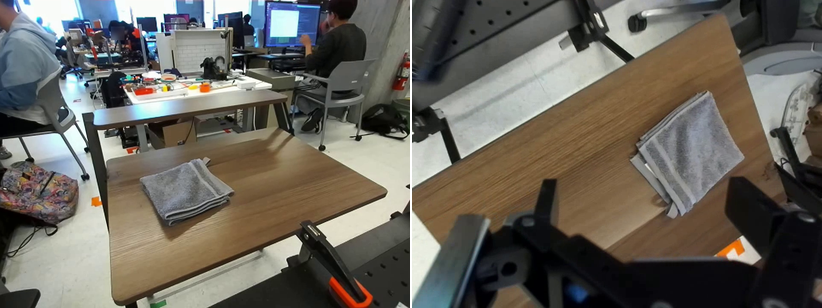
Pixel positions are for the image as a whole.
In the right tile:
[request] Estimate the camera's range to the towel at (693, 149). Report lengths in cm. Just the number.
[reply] 61.6
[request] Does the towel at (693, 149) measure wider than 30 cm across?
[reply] no
